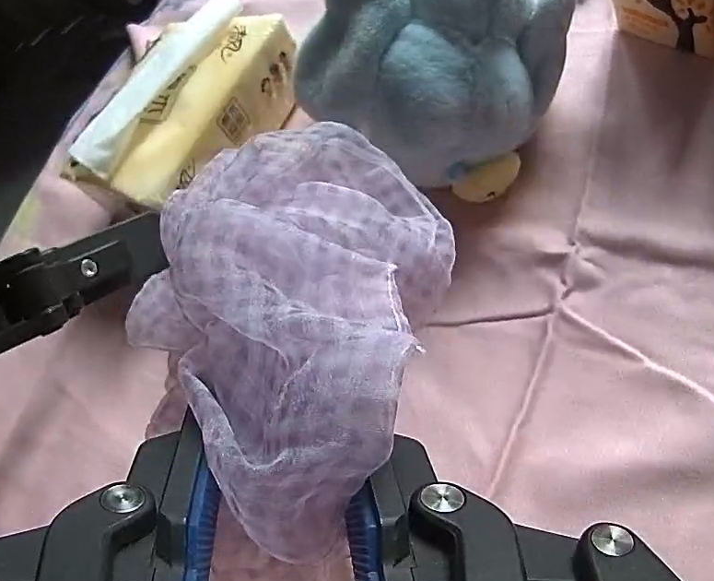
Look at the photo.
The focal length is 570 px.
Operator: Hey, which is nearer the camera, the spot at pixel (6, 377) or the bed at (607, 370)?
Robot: The bed at (607, 370) is in front.
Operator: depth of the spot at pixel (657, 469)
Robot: I'd estimate 5.8 inches.
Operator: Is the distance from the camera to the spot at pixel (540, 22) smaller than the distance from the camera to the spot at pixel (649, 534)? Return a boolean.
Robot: false
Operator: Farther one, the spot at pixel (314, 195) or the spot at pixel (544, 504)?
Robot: Farther: the spot at pixel (544, 504)
